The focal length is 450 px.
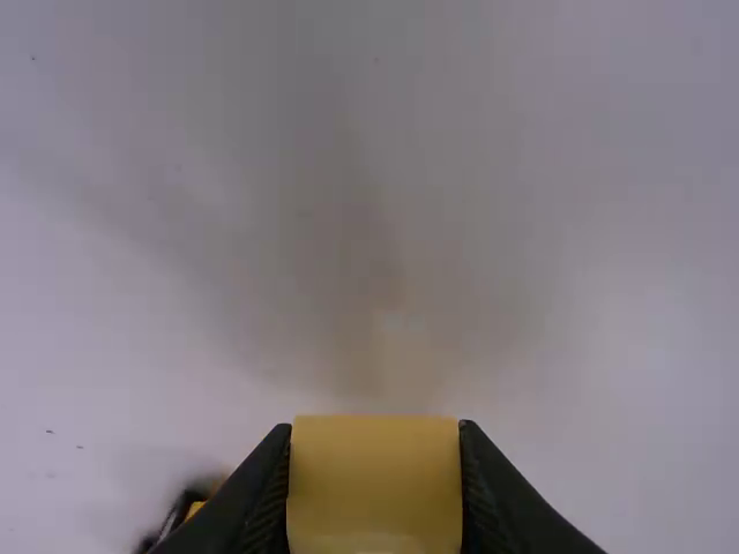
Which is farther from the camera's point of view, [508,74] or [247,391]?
[247,391]

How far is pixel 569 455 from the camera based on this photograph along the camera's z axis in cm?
13.8

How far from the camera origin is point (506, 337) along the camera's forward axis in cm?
11.3

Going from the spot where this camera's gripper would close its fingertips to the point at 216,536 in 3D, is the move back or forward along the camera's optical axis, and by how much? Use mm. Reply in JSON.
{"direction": "back", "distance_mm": 40}

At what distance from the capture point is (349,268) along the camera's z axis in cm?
10.4

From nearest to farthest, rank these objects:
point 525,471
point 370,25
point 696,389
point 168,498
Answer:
point 370,25, point 696,389, point 525,471, point 168,498

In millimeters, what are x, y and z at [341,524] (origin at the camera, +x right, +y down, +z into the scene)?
(-5, 42, 78)

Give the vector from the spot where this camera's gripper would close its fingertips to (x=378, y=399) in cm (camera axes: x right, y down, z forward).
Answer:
(0.1, -0.1, 3.4)

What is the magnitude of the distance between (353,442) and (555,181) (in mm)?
64

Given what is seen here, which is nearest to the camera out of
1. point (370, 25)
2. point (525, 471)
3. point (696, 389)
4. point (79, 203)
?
point (370, 25)

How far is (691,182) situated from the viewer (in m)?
0.09

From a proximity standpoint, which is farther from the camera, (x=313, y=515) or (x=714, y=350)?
(x=714, y=350)

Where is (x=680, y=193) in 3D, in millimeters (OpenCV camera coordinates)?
(61, -18, 89)

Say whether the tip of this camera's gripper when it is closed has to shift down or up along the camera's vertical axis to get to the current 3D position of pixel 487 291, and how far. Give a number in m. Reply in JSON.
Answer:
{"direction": "up", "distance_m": 0.033}

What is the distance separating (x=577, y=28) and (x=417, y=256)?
5.1 cm

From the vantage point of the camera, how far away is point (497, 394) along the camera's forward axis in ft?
0.41

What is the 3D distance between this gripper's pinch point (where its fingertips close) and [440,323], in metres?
0.03

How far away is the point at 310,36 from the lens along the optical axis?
0.08m

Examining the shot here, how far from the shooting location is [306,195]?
9.4 centimetres

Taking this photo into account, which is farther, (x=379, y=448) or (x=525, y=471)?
(x=525, y=471)

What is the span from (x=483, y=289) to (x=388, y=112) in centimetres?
4.5

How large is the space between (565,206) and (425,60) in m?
0.04

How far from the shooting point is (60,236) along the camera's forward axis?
104mm

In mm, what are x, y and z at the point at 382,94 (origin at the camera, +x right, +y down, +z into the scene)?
(2, -34, 82)

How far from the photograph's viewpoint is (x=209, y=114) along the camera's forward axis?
0.09m

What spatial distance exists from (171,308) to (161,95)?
5.2 cm
